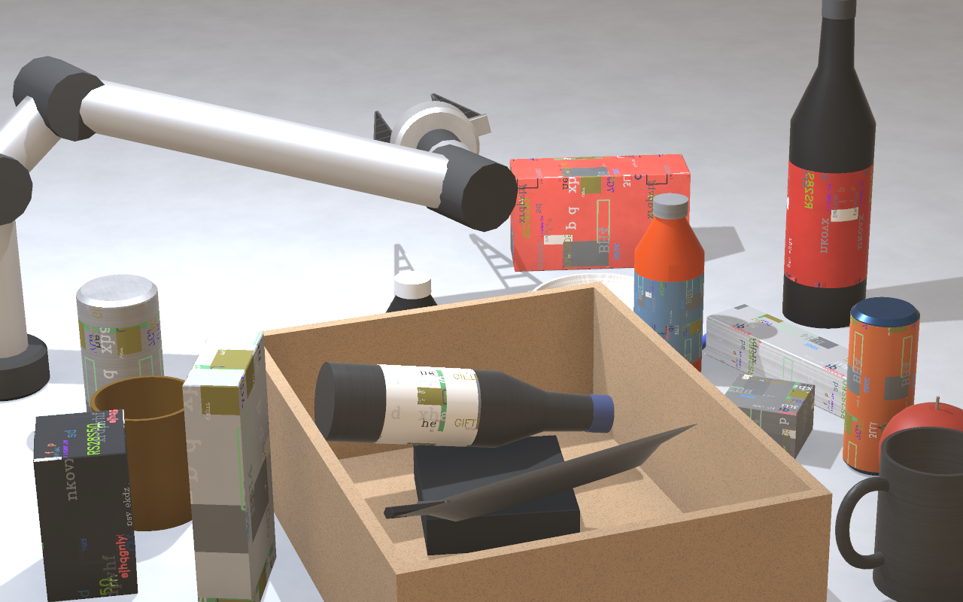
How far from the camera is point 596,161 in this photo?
6.945 feet

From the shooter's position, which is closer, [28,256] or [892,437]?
[892,437]

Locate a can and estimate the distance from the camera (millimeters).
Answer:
(118, 330), 1739 millimeters

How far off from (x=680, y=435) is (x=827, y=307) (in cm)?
39.0

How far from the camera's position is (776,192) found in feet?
7.589

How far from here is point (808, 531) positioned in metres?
1.419

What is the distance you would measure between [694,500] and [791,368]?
258mm

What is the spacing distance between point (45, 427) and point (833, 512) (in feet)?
1.947

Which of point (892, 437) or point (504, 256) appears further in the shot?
point (504, 256)

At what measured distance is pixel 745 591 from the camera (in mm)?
1419

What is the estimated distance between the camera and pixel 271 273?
211.4cm

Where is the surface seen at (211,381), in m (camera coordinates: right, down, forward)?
(-0.181, 0.054, 1.442)

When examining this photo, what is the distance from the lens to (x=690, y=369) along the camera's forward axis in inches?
63.00

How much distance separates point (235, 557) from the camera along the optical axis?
4.871 feet

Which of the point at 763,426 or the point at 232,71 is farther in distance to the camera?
the point at 232,71

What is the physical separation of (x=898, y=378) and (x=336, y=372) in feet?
1.422

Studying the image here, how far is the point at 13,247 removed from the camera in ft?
5.979

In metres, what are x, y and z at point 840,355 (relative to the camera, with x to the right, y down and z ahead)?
(0.304, 0.046, 1.821)
